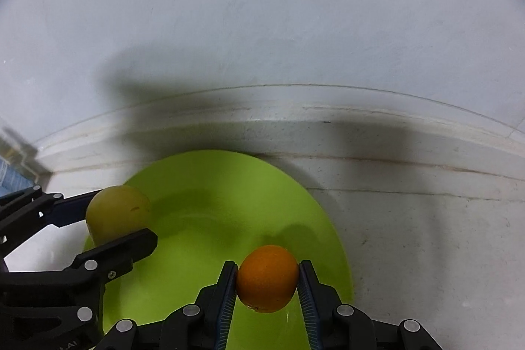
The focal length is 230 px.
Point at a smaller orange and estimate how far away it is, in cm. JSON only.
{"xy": [267, 278], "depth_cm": 10.1}
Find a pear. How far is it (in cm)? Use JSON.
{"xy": [117, 212], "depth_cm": 11.6}
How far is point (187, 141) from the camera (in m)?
0.175
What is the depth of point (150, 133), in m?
0.167
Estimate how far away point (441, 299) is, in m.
0.128
